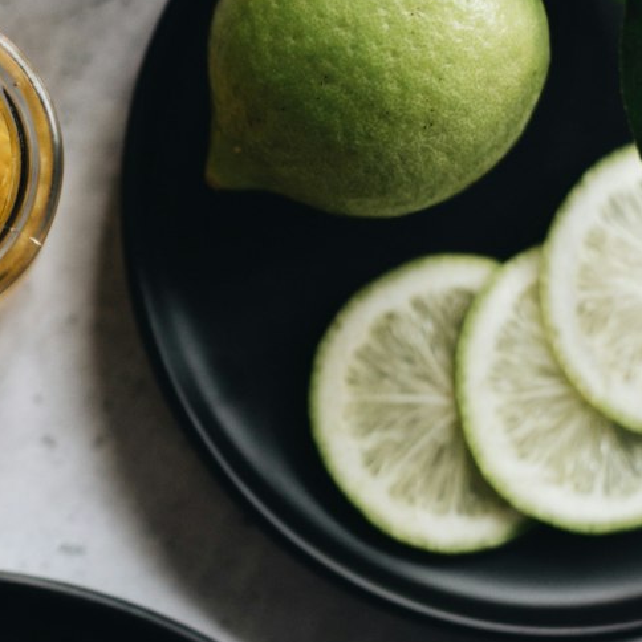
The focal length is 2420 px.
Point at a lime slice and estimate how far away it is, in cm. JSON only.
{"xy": [406, 409], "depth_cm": 42.1}
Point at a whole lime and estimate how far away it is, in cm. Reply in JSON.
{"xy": [374, 55], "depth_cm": 37.8}
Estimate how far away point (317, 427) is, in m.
0.421
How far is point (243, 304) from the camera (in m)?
0.426
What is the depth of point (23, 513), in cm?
43.6
